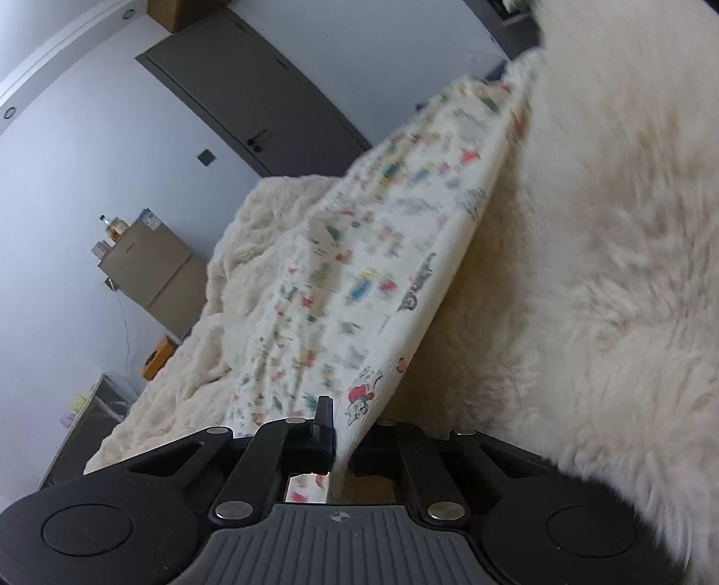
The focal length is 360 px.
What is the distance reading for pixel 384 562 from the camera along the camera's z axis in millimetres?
44

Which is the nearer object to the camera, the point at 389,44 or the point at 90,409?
the point at 90,409

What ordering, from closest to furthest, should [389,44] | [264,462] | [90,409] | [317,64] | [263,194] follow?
[264,462], [263,194], [90,409], [389,44], [317,64]

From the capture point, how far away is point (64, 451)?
1313mm

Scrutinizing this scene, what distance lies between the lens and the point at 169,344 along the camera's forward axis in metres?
1.591

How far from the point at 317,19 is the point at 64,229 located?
1.940 m

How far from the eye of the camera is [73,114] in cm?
145.0

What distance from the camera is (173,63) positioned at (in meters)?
1.742

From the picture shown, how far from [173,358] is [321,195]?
0.768 metres

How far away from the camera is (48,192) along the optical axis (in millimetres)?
1422

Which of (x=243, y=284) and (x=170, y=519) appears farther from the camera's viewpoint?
(x=243, y=284)

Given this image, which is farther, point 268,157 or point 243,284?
point 268,157

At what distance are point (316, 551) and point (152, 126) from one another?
2353 mm

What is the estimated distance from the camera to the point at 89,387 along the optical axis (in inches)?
61.59

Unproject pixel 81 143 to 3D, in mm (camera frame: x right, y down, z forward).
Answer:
(-1625, -942, 1507)

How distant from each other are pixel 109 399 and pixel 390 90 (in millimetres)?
2432

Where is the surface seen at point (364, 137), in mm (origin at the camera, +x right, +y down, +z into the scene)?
(47, -1115, 2411)

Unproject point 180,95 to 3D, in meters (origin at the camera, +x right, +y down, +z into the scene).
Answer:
(-1.096, -1.272, 1.794)

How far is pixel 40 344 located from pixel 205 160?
4.867 feet

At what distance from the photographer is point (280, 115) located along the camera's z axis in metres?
2.110

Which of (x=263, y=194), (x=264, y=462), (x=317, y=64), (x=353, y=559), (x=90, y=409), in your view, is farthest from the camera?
(x=317, y=64)

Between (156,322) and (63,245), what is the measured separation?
0.754 meters

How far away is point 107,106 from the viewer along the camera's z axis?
1569 mm
